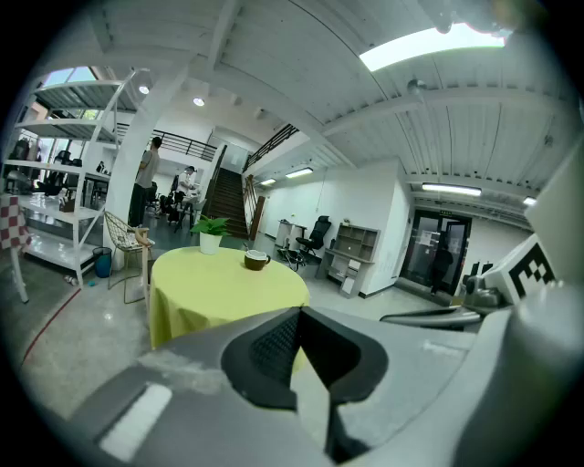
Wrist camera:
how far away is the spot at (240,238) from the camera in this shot ~11.0 feet
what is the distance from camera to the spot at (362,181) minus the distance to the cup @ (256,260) ~6.6 feet
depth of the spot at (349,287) ~7.0 feet
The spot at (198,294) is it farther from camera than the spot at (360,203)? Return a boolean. false
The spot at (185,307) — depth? ~0.8 feet
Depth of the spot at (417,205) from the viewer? ~10.5 feet
